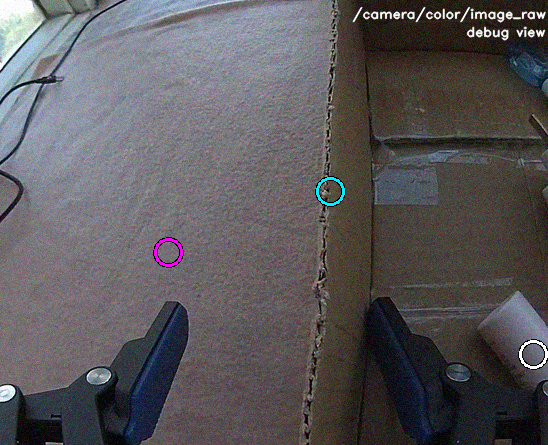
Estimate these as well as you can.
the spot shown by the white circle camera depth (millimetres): 83
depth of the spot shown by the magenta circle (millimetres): 164
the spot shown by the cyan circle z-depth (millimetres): 86
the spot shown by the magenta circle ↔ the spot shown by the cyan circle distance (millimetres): 105
